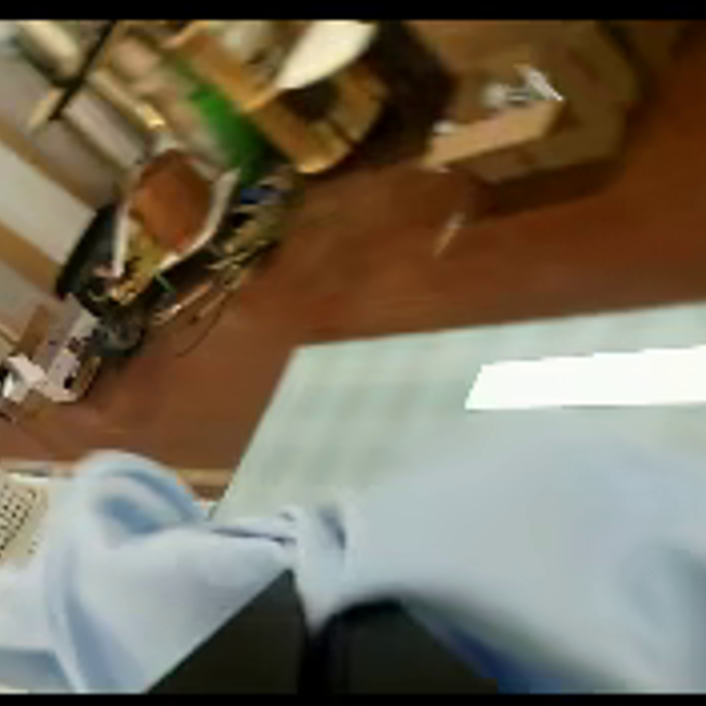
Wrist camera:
Which is farther out, the point at (50, 238) or the point at (246, 246)?
The point at (50, 238) sits farther back.
depth from camera for the point at (499, 178)
It's 2.25m away.
does the point at (166, 238) sit closer to the lens than the point at (571, 82) does
Reply YES or NO.
NO
Work out whether the point at (699, 254) or the point at (146, 206) is the more distant one.
The point at (146, 206) sits farther back.
How far is it from the point at (50, 238) over to the point at (146, 206)?
Approximately 0.89m.
